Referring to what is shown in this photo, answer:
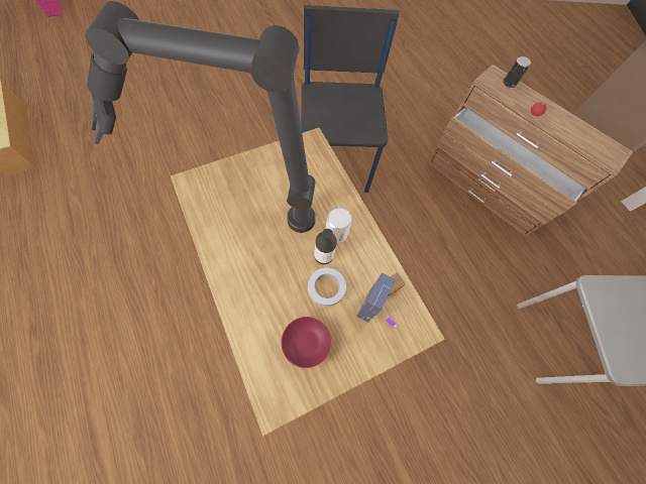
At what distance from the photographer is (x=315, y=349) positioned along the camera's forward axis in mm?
940

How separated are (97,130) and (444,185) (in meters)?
1.893

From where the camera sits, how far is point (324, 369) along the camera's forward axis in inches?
36.36

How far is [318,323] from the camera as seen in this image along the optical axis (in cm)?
94.8

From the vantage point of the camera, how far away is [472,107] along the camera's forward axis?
169.9 centimetres

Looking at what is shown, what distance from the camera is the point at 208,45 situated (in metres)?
0.564

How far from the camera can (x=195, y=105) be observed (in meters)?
2.286

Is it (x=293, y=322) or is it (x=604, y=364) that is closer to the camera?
(x=293, y=322)

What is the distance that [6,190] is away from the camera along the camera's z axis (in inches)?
76.43

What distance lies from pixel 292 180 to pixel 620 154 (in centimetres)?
155.4

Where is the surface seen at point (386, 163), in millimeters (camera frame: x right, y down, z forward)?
(412, -511, 2182)

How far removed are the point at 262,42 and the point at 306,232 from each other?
621 mm

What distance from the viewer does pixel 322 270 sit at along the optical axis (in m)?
1.015

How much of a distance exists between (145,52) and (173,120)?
1.811m

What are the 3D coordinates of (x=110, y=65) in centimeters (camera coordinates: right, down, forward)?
(-41.0, -34.2, 64.4)

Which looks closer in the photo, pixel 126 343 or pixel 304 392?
pixel 304 392

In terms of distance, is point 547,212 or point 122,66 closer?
point 122,66

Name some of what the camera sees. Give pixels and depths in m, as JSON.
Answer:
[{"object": "can", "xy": [339, 223], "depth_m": 0.987}, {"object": "box", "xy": [375, 297], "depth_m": 0.832}, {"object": "bottle", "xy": [325, 246], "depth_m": 0.935}, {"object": "bowl", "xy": [306, 342], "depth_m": 0.946}]
